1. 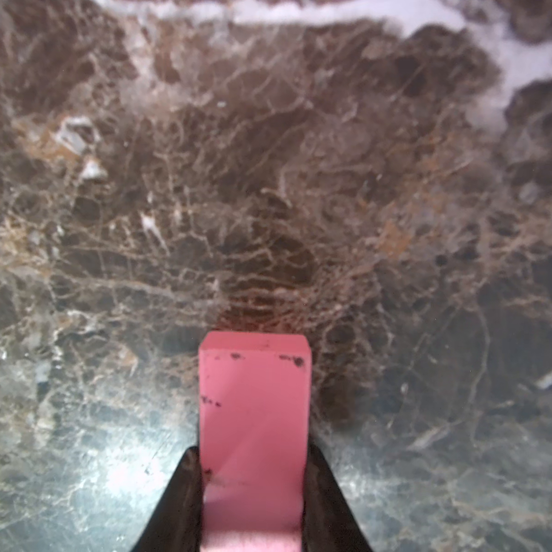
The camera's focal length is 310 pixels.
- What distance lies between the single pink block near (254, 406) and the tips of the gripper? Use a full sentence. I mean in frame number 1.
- The Euclidean distance from the gripper fingertips to the single pink block near (254, 406) is 2.6 cm.
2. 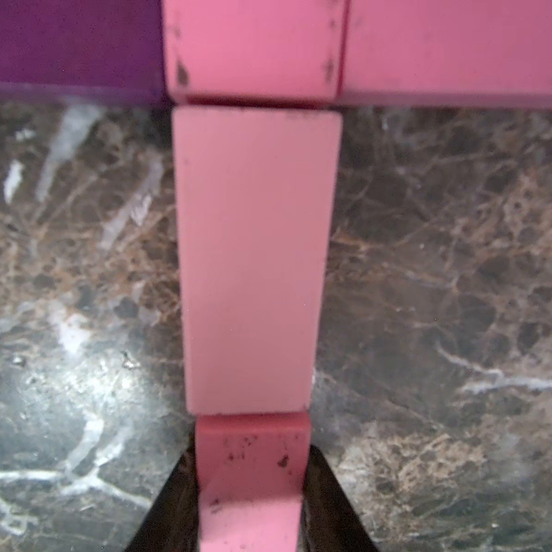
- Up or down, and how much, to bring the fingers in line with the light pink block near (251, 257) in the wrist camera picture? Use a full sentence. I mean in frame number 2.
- In the wrist camera image, the vertical offset of the light pink block near (251, 257) from the gripper's pointing line is 6.5 cm up.
